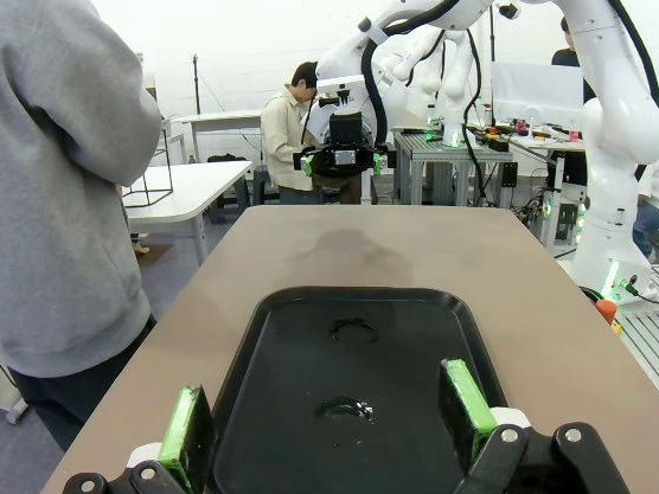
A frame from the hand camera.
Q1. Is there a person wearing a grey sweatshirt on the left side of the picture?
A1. Yes, there is.

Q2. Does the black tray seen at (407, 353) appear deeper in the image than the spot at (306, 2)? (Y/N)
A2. N

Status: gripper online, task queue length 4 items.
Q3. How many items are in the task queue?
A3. 4 items

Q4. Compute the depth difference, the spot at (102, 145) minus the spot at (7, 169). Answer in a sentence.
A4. The gap is 0.08 m.

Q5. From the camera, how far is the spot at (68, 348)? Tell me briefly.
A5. Roughly 0.46 m.

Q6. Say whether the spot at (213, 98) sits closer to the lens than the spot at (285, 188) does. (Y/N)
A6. N

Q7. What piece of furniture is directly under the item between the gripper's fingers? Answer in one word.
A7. Table

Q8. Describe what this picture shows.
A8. A gripper with green-edged fingers is held over a black tray with shiny wet-looking marks on a brown table, with white robot arms and several people in the workspace around it.

